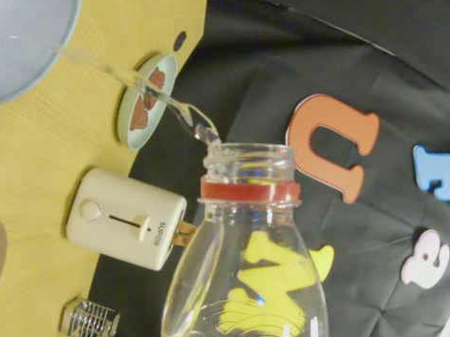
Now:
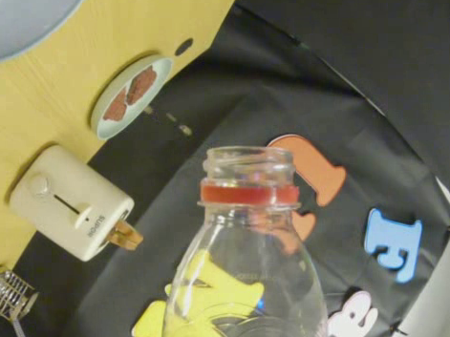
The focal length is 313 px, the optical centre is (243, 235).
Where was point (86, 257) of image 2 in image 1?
[158, 266]
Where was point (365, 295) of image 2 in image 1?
[432, 233]
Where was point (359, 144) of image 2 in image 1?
[381, 88]
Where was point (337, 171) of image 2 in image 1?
[369, 118]
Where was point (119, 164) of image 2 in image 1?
[160, 167]
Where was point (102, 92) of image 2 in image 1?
[120, 104]
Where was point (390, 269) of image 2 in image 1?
[449, 202]
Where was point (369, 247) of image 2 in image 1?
[423, 184]
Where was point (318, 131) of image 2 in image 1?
[338, 85]
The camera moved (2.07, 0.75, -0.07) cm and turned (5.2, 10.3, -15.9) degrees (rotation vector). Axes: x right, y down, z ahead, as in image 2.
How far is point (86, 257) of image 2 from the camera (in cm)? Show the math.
Match in image 1: (158, 266)
Lens distortion: too large to triangulate
Depth by eye ≈ 42.1 cm
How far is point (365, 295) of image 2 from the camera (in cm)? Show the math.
Match in image 1: (432, 233)
Lens distortion: too large to triangulate
Depth by eye ≈ 119.0 cm
